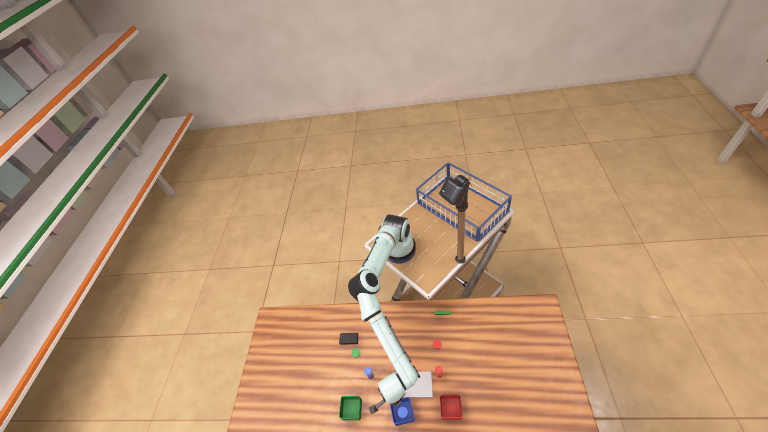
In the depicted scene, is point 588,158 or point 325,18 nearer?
point 588,158

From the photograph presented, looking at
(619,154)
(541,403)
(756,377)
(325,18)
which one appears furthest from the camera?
(325,18)

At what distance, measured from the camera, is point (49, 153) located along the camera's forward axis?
282.9 cm

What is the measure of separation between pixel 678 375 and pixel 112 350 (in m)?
3.996

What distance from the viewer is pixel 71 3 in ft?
11.809

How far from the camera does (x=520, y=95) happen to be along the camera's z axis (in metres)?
4.204

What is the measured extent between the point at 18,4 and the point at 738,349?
5.290 m

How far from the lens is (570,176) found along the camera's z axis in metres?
3.306

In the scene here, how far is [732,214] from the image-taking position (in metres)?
2.817

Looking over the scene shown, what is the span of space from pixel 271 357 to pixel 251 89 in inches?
136.46

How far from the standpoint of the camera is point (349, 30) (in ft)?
12.263

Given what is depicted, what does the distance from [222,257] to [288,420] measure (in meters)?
2.044

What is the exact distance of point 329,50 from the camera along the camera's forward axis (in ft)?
12.809

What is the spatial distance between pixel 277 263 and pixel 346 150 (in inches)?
60.20

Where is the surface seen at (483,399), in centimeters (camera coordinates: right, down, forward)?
(43.4, 80.0, 156.9)

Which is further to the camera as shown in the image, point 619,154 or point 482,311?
point 619,154

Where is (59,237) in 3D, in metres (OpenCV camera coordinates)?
(-2.859, 0.189, 3.169)

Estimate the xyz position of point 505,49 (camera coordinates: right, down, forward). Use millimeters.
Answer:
(1301, -1783, 3852)

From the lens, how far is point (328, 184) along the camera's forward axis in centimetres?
371.4

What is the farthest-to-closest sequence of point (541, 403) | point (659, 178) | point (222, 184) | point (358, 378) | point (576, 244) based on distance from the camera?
point (222, 184), point (659, 178), point (576, 244), point (358, 378), point (541, 403)

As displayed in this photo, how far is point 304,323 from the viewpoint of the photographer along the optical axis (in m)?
1.923

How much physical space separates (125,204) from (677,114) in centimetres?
527.3

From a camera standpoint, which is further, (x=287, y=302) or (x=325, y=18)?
(x=325, y=18)
